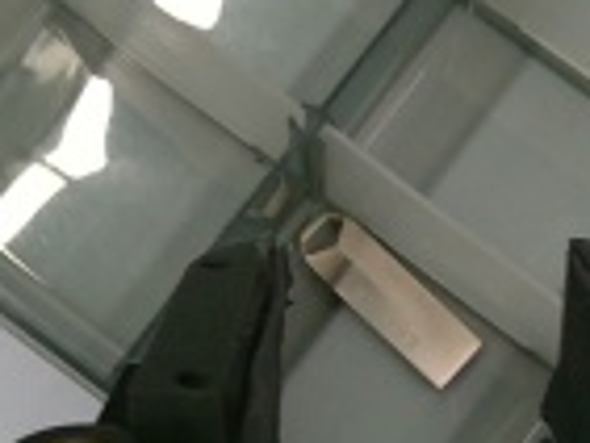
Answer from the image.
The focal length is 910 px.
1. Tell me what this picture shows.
A shiny metal USB stick lies in a compartment of a clear divided container, with dark gripper fingers reaching in from the edges.
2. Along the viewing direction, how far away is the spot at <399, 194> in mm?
137 mm.
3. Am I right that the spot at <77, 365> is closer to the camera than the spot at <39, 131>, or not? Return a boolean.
True
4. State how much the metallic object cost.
Can't tell from the photo
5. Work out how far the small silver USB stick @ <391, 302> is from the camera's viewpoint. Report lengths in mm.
168 mm.
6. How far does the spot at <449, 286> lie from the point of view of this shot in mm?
164 mm.
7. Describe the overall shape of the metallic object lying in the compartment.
Flat, elongated rectangle with a looped end
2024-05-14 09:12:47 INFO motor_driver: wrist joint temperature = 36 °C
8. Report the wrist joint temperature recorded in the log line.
The log gives the wrist joint temperature as 36 °C.
